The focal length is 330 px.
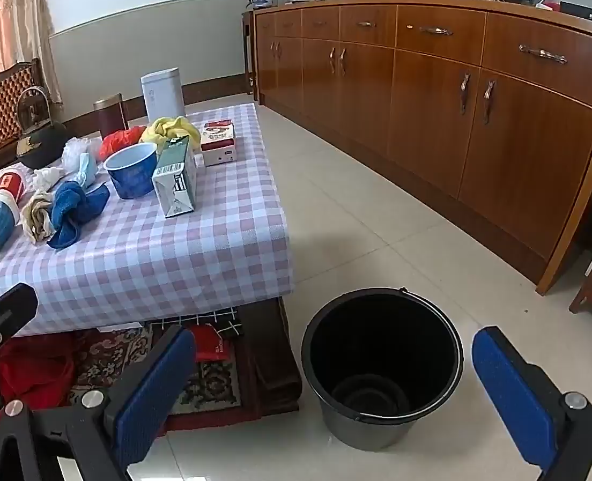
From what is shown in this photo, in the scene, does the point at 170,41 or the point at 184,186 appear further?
the point at 170,41

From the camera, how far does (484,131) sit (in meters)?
0.801

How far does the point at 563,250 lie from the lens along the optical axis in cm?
66.3

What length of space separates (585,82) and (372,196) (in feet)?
2.855

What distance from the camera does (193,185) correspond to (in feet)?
1.286

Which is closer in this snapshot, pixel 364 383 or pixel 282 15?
pixel 364 383

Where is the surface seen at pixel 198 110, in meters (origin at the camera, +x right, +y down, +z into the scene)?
(-0.824, -1.059, 2.487)

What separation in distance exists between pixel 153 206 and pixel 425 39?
38.09 inches

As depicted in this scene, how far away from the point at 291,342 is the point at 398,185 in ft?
2.701

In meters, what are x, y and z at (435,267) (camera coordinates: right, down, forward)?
(0.406, 0.082, 0.903)

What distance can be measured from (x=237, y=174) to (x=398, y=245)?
69.7 cm

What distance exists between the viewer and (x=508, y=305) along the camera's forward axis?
2.475 ft

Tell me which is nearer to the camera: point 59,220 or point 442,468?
point 59,220

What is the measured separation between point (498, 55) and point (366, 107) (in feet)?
2.206

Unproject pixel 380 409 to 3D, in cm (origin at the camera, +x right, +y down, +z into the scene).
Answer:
(16.3, 34.5, 58.8)

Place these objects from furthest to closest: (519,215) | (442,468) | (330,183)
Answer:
(330,183)
(519,215)
(442,468)

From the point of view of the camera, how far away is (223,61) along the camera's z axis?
2.564 m

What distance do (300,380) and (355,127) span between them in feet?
3.874

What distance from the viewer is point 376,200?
121.8cm

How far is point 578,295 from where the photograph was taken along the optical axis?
2.175 ft

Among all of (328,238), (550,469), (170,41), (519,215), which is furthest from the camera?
(170,41)

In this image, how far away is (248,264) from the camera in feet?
1.150

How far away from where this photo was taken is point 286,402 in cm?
54.6
